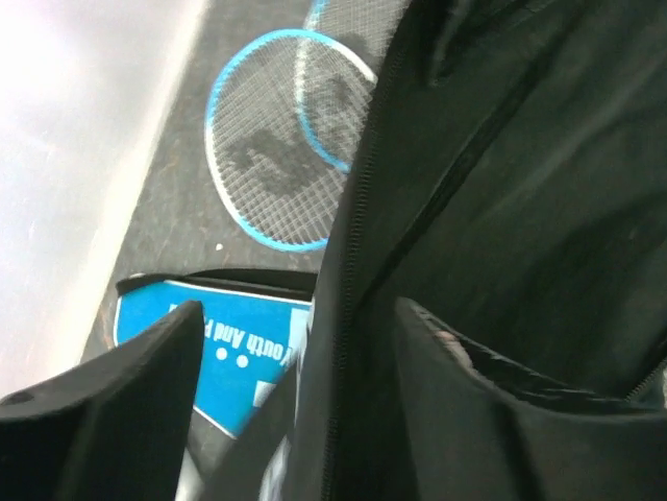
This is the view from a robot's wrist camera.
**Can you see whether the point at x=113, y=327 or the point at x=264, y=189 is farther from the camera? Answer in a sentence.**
Comparing how far the point at x=113, y=327 and the point at x=264, y=189 are from the camera, the farther is the point at x=113, y=327.

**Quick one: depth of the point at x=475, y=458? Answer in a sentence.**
The camera is separated from the point at x=475, y=458 by 0.093 metres.

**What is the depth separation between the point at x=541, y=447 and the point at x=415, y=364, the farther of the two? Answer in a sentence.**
Along the optical axis, the point at x=415, y=364 is offset behind the point at x=541, y=447 by 0.072 metres.

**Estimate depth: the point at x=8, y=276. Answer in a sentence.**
The point at x=8, y=276 lies at roughly 0.488 metres from the camera.

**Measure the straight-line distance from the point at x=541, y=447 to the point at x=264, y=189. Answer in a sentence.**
The point at x=541, y=447 and the point at x=264, y=189 are 0.426 metres apart.

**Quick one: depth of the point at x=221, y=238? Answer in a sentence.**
The point at x=221, y=238 appears at a camera distance of 0.510 metres.

